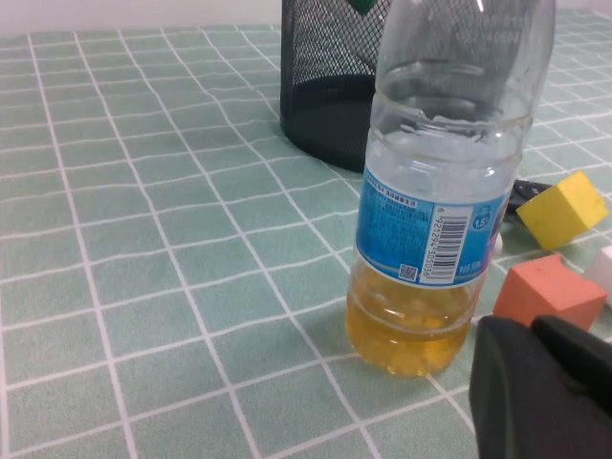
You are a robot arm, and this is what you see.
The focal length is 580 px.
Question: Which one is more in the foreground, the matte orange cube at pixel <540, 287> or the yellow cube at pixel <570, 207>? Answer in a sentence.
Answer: The matte orange cube at pixel <540, 287> and the yellow cube at pixel <570, 207> differ in depth, and the closer of them is the matte orange cube.

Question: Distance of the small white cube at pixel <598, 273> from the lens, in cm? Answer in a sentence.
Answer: In this image, the depth of the small white cube at pixel <598, 273> is roughly 34.7cm.

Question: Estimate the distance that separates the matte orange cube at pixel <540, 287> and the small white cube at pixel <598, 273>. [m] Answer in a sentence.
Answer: The direct distance between the matte orange cube at pixel <540, 287> and the small white cube at pixel <598, 273> works out to 0.075m.

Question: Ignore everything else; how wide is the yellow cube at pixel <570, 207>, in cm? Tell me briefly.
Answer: Measured across, the yellow cube at pixel <570, 207> comes to 3.4cm.

